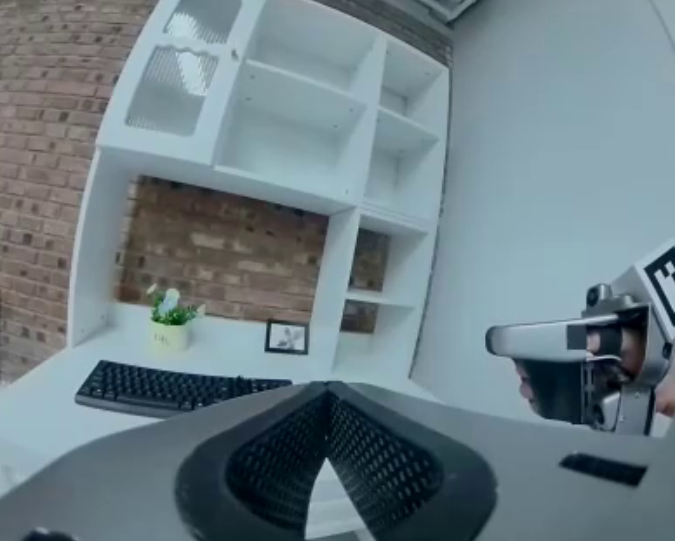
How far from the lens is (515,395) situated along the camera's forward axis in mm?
809

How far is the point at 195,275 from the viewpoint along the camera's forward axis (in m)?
0.853

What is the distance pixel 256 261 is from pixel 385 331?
541mm

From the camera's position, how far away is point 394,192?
104.0cm

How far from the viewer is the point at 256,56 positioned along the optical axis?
2.525ft

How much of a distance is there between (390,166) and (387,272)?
0.438 m

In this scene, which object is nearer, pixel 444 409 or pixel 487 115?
pixel 444 409

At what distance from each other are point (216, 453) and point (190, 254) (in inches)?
36.37

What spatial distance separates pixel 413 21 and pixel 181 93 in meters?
1.395

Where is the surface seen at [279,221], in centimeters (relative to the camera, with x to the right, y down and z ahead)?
(-21.6, -18.1, 94.8)

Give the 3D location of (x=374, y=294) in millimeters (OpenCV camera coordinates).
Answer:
(128, 84, 898)

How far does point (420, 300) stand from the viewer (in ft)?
2.775

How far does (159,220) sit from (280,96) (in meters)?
0.586

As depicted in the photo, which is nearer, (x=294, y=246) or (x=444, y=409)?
(x=444, y=409)

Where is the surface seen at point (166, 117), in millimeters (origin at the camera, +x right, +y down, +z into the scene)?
(-417, -371, 505)

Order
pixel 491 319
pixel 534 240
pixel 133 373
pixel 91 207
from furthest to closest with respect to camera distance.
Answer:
1. pixel 491 319
2. pixel 534 240
3. pixel 91 207
4. pixel 133 373

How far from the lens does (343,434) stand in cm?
9.8

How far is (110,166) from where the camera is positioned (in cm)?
52.4

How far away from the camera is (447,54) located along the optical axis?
1.194 metres

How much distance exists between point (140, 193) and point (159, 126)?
0.363 metres

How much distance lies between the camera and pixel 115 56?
625 mm

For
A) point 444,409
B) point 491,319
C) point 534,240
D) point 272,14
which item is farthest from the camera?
point 491,319

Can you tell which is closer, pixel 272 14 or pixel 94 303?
pixel 94 303
